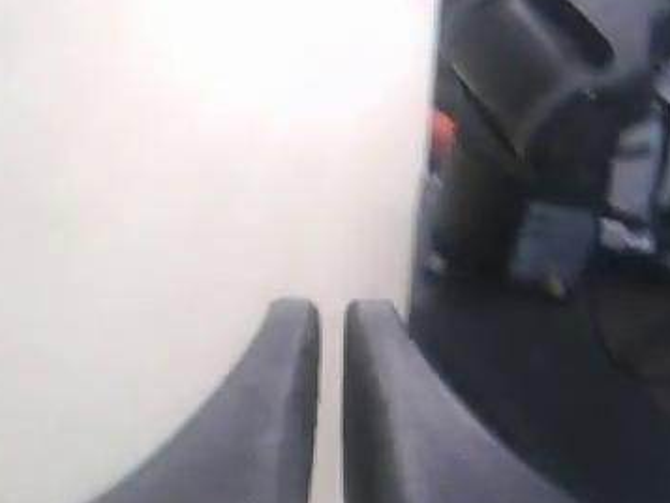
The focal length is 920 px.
Measured from the camera, the surface at (376, 179) is 59.8 centimeters away.
The surface at (182, 47) and the surface at (505, 393) differ in depth, and the closer of them is the surface at (505, 393).
The surface at (106, 351) appears at a camera distance of 50.2 centimeters.
